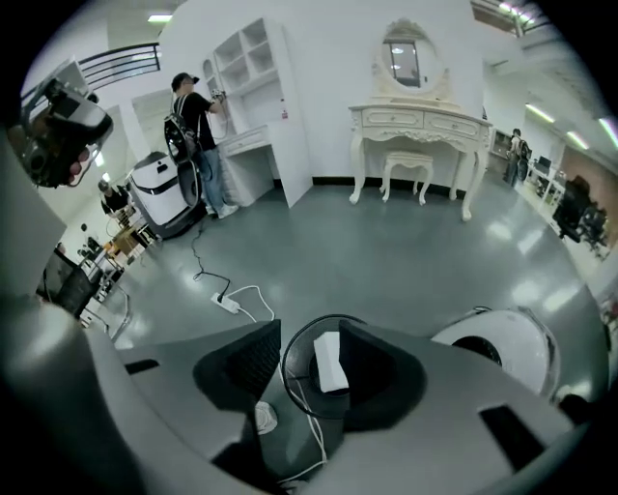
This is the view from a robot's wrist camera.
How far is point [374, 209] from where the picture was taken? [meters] 1.107 meters
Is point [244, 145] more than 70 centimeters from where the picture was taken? yes
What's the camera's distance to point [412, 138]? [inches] 27.1 inches
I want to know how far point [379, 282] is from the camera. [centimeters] 66.5 centimeters
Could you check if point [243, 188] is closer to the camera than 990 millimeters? no
